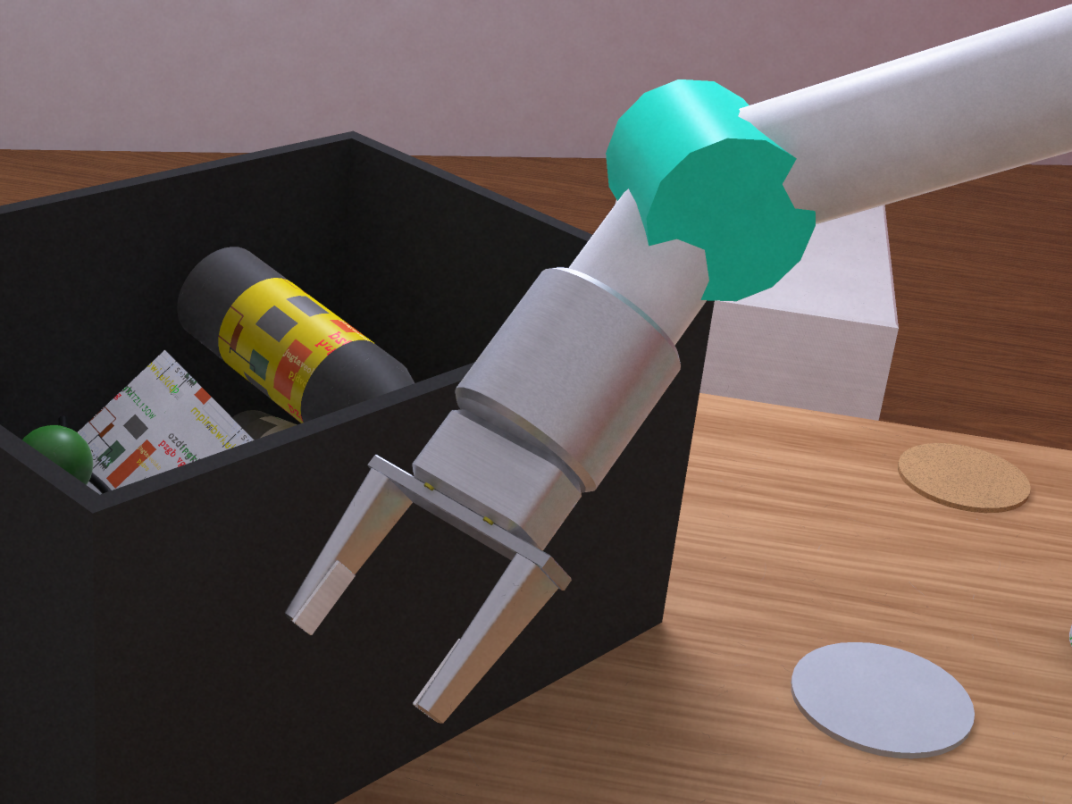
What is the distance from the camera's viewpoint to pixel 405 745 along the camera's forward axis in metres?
0.909

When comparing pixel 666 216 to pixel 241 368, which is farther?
pixel 241 368

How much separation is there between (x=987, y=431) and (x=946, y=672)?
2.104m

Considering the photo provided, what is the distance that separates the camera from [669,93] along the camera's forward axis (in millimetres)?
753

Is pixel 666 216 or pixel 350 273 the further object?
pixel 350 273

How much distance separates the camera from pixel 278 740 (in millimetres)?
830

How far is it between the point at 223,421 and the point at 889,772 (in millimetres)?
409

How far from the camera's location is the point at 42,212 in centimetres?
96.9

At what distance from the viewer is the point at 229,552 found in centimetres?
75.5

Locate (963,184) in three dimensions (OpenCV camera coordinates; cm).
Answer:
(104.0, -52.9, 427.2)

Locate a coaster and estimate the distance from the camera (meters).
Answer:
[882,700], 1.004 meters

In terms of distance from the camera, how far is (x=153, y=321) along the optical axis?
1.058 m

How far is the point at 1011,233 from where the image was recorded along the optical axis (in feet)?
13.096

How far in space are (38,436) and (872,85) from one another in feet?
1.498

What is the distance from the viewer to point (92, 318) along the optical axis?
1.024 metres

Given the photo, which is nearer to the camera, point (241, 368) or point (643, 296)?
point (643, 296)

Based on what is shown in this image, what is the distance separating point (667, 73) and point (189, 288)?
3216mm

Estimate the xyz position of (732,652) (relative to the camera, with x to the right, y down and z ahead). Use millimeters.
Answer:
(117, 148, 1039)
